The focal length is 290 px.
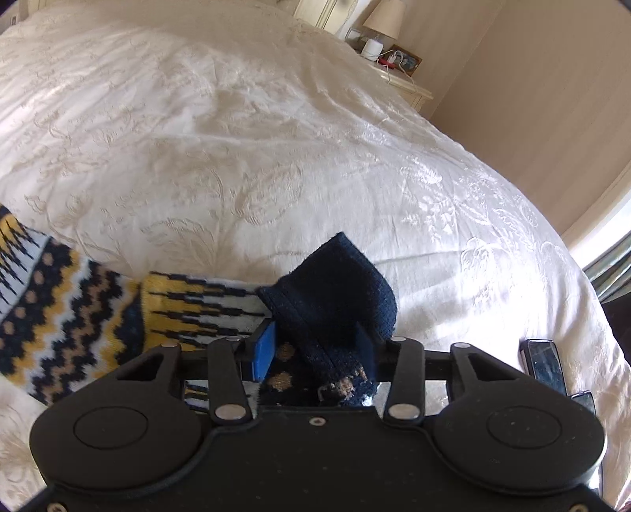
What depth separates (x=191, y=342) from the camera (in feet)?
0.474

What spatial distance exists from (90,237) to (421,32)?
5.822 feet

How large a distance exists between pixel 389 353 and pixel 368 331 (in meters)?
0.020

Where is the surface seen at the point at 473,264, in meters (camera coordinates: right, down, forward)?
(0.116, 0.003, 0.201)

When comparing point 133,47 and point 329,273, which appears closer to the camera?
point 329,273

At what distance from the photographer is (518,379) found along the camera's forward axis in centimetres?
6.0

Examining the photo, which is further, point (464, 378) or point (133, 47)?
point (133, 47)

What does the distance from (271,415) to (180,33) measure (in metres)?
0.951

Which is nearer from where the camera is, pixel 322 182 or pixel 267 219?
pixel 267 219

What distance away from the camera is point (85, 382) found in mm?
129

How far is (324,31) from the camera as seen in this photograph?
3.367 feet

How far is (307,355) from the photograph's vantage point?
0.132 metres

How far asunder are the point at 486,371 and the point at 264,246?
0.447 feet

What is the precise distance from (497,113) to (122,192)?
1606mm

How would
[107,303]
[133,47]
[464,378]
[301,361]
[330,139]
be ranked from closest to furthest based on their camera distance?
[464,378], [301,361], [107,303], [330,139], [133,47]

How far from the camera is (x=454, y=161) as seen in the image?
30.3 cm

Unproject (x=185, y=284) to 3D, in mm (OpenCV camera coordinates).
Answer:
(-76, 14, 153)

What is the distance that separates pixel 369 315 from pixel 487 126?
1.577 meters

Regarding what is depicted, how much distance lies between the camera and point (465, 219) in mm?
227

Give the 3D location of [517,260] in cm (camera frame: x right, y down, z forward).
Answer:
(18.5, 0.0, 23.0)

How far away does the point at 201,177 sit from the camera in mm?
206

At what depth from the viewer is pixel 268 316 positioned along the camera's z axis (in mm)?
149

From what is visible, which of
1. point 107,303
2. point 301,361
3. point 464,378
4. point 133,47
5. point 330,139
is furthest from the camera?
point 133,47
